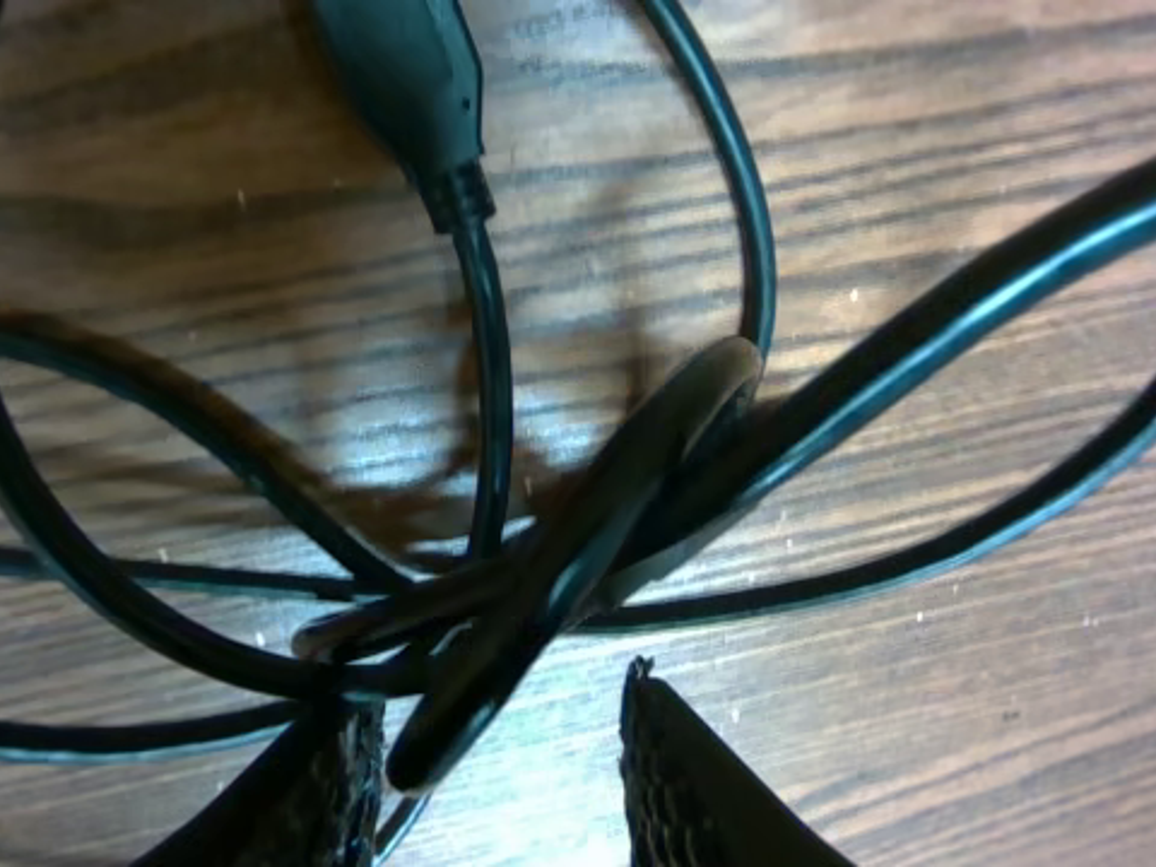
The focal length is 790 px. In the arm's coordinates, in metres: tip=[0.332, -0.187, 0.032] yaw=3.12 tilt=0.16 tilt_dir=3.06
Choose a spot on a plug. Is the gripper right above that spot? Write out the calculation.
Plug: at (400, 39)
Going straight down, the gripper lands at: (471, 548)
Error right in the image: about -0.008 m
Error up in the image: about 0.074 m
Image right, in the arm's axes = (cos(yaw), sin(yaw)) = (cos(3.12), sin(3.12)) = (-1.000, 0.022)
Image up, in the arm's axes = (-sin(yaw), cos(yaw)) = (-0.022, -1.000)
Move = error right * image right + error up * image up = -0.008 * (-1.000, 0.022) + 0.074 * (-0.022, -1.000) = (0.006, -0.074) m
Target = tip + move = (0.332, -0.187) + (0.006, -0.074) = (0.338, -0.261) m
Length of the move = sqrt(0.006^2 + (-0.074)^2) = 0.074 m
Lined up (within 0.02 m)? 0.074 >= 0.02, so no
